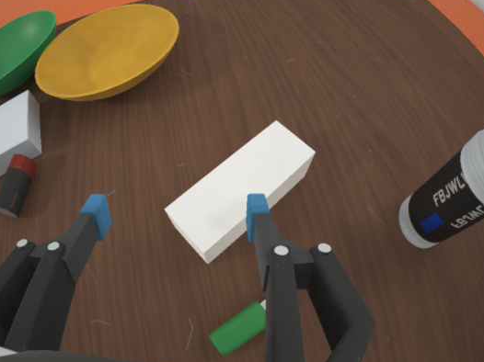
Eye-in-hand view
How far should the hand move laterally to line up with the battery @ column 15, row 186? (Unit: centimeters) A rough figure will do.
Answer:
Left: 15cm.
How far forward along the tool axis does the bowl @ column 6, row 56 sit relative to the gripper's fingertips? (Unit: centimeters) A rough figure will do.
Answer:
26cm.
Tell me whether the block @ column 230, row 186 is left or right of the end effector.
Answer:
Right.
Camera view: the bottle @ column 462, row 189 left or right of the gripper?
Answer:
Right.
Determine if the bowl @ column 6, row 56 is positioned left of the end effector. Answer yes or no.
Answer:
Yes.
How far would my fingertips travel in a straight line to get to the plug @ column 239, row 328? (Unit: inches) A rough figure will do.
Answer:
3in.
